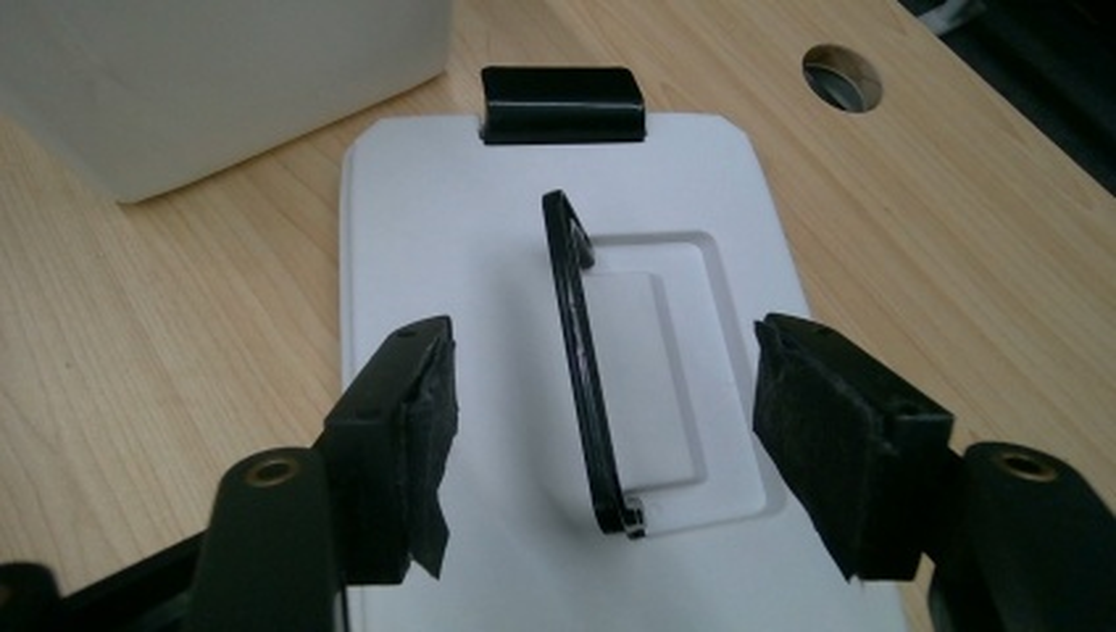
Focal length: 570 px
> Looking at the picture, what's the actual width of the black clip at column 561, row 104, in cm? Use a full sentence.
In reality, the black clip at column 561, row 104 is 3.2 centimetres wide.
> Work out how long the black clip at column 561, row 104 is. (Unit: cm) Use a full sentence.
Lengthwise, the black clip at column 561, row 104 comes in at around 6.5 centimetres.
> Where along the depth axis is the black clip at column 561, row 104, counting from the camera, in cm? Use a full sentence.
The estimated depth of the black clip at column 561, row 104 from the camera is 23.0 centimetres.
> What's the camera depth reading for the raised black handle at column 588, row 356, in cm? Use a full sentence.
Seen from the camera, the raised black handle at column 588, row 356 lies at a depth of 16.0 centimetres.
